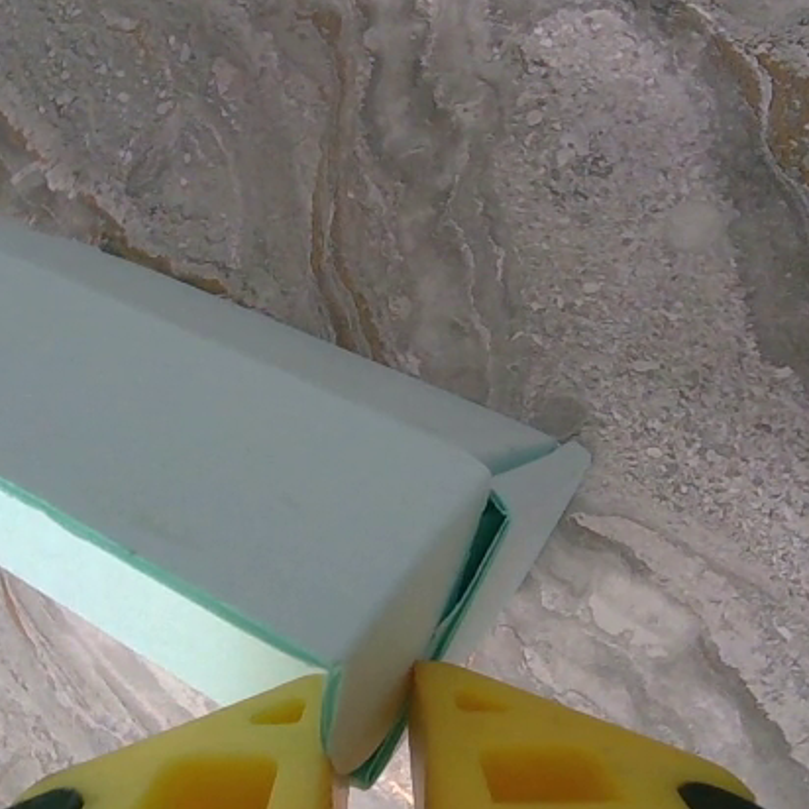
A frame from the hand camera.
Q1. Straight-line distance, gripper fingertips to the box near (95, 417)?
A1. 2 in

